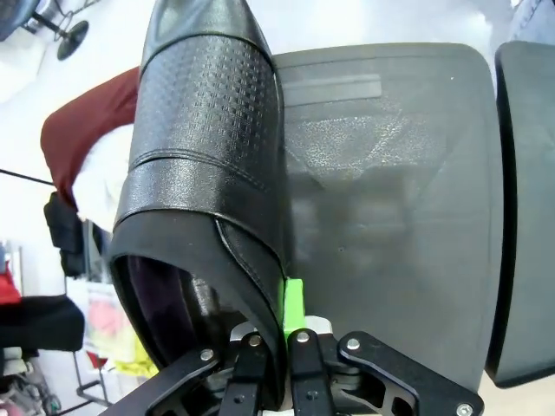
Depth-wise, of pixel column 34, row 65 and pixel column 367, row 257, the nearer is pixel column 367, row 257.
As the crow flies, pixel column 451, row 111 to pixel column 367, row 257 is 10.4 centimetres.
Of pixel column 90, row 121 and pixel column 449, row 188, the one in front from the camera's view is pixel column 449, row 188.
Measured from the camera, pixel column 497, row 273 is 16.9 centimetres away.
As the crow flies, pixel column 449, row 188 to pixel column 34, row 65 is 298.3 centimetres.
Along the camera's viewing axis, pixel column 451, row 111 is 16.2 centimetres out.
